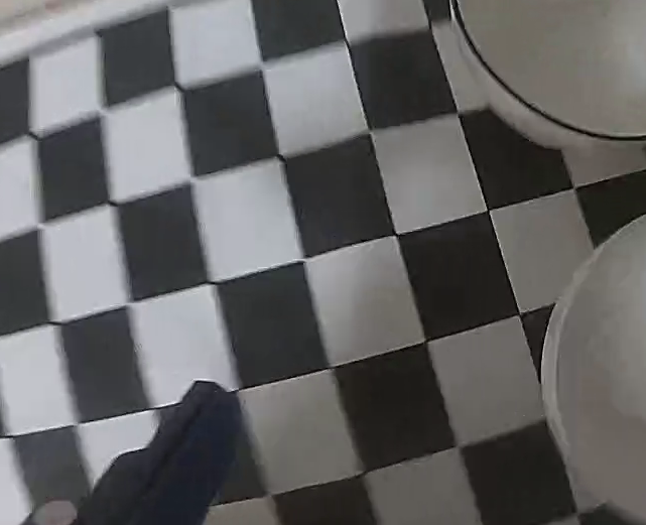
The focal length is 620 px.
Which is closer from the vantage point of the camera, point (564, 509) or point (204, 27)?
point (564, 509)

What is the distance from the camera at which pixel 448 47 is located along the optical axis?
223 millimetres

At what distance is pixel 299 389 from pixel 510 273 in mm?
84

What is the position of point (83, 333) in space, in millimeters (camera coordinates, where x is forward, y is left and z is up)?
(222, 92, -27)

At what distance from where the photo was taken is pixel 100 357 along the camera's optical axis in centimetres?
22.0

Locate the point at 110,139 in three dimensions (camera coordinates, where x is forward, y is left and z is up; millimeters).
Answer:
(231, 85, 46)

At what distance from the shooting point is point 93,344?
22.1cm

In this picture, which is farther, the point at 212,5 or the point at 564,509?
the point at 212,5

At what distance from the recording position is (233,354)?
0.216 metres

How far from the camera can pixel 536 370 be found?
0.206 metres

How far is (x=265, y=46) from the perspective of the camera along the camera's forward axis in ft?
0.754

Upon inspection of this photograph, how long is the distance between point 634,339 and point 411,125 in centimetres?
11.0

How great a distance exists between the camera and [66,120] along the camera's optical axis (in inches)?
9.20

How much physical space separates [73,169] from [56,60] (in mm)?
51

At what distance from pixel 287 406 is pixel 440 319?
2.42 inches

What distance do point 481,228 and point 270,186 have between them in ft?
0.252

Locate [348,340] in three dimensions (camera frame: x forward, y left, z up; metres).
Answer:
(0.213, -0.008, -0.027)

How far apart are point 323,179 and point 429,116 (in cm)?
4.6

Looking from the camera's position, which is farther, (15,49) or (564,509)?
(15,49)

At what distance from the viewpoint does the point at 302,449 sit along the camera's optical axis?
0.688 ft

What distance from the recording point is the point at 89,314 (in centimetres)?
22.3
